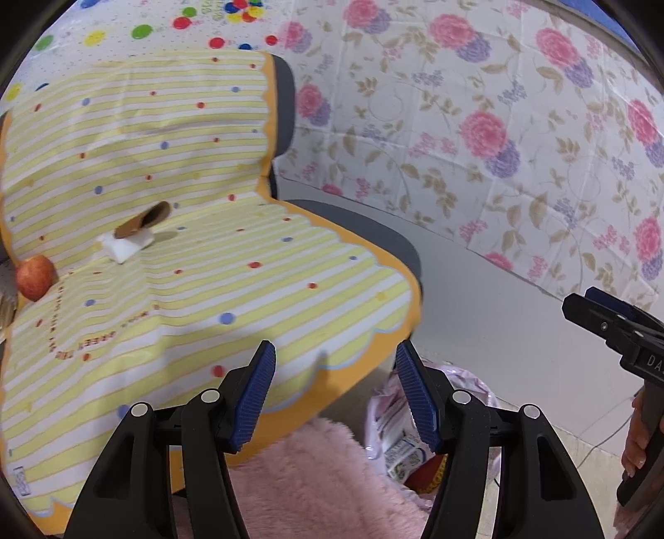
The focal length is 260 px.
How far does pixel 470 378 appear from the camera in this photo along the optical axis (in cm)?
41.2

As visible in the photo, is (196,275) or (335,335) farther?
(196,275)

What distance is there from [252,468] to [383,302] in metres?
0.21

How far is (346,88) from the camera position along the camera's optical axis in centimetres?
53.9

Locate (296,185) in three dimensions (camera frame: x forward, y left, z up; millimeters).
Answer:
(794, 125, 320)

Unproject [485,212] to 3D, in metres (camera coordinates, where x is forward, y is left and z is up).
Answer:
(0.493, -0.344, 0.161)

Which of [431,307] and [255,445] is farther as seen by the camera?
[431,307]

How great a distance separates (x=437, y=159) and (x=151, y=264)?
1.939 ft

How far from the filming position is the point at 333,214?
1.469ft

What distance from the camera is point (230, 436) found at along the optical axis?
0.06 metres

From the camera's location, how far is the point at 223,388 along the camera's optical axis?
8.0 cm

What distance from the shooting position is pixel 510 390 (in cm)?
62.4

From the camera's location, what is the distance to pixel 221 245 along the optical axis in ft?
1.11

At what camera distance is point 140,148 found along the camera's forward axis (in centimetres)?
28.4

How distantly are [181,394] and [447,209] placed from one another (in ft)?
1.99

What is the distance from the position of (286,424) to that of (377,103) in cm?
67.1

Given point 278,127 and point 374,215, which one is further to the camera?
point 374,215

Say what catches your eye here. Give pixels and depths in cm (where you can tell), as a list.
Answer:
- yellow striped cloth (208, 299): 24.0 cm
- crumpled white tissue (125, 245): 26.1 cm
- red apple (35, 277)
- brown cardboard tube (143, 220): 26.3 cm
- pink fluffy rug (316, 477): 16.0 cm
